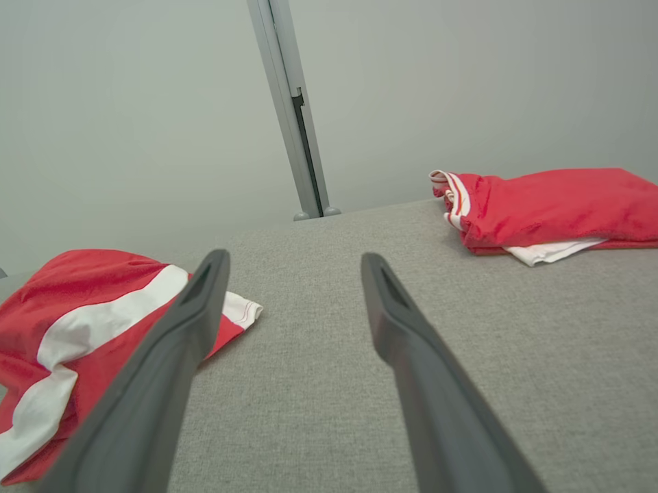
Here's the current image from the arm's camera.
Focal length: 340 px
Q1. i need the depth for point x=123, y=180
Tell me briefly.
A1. 73.1 cm or so.

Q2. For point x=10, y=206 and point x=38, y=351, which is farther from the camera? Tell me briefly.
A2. That would be point x=10, y=206.

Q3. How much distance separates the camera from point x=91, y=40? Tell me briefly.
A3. Looks like 58.0 cm.

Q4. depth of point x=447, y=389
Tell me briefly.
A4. I'd estimate 6.7 cm.

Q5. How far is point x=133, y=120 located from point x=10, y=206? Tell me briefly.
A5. Just about 47.0 cm.

